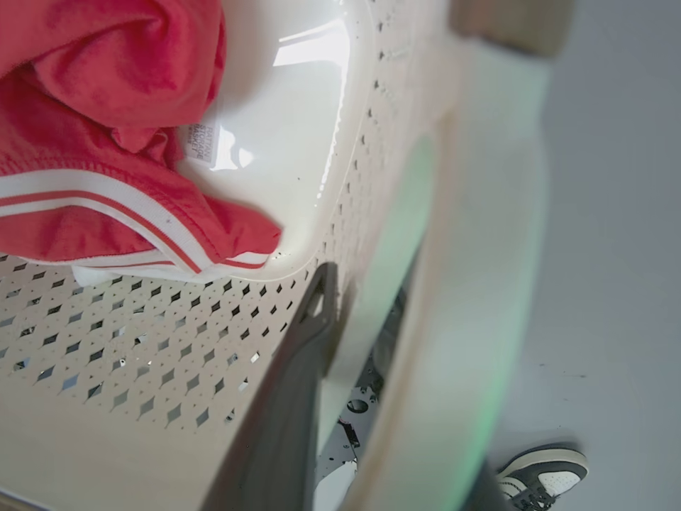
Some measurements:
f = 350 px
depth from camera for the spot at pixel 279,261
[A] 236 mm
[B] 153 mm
[A] 236 mm
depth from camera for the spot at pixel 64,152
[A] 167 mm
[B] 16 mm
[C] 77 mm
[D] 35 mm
[A] 167 mm
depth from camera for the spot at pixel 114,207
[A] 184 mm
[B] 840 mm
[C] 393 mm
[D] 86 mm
[A] 184 mm
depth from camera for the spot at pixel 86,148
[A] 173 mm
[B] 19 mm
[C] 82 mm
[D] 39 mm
[A] 173 mm
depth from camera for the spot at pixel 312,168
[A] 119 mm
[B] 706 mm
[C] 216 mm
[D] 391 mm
[C] 216 mm
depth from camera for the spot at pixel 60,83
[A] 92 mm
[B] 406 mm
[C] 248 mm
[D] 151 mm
[D] 151 mm
